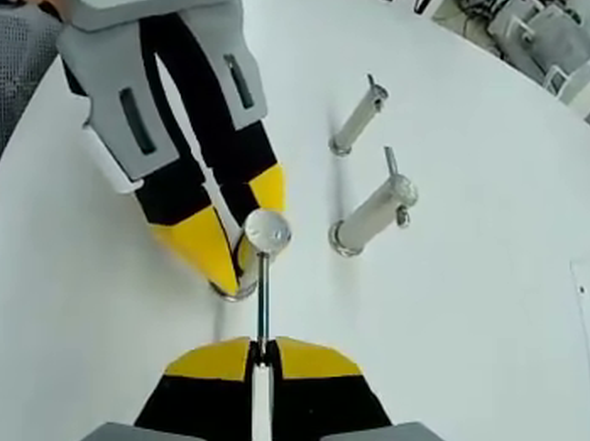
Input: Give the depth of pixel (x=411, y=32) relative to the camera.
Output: 45.6 centimeters.
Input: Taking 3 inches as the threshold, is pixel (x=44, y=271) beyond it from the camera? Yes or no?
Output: Yes.
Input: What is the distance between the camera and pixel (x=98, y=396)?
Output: 13.7 centimeters.
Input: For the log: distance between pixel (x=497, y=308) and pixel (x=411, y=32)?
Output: 39.5 centimeters.
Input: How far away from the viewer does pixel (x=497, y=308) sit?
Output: 26.4 centimeters.
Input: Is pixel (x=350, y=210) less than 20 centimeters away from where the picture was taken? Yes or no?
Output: No.
